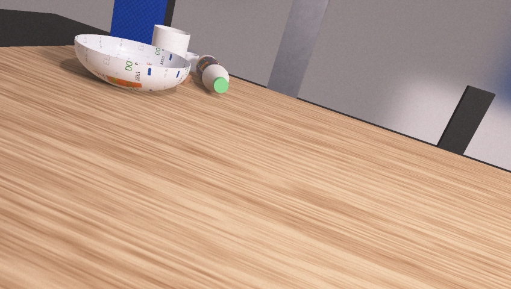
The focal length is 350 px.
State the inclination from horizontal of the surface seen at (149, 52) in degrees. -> ~79°
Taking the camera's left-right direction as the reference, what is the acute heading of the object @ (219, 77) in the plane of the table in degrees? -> ~72°
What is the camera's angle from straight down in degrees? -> ~70°
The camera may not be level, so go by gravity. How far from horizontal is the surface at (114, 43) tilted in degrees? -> ~83°
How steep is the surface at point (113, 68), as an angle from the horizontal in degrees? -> ~76°
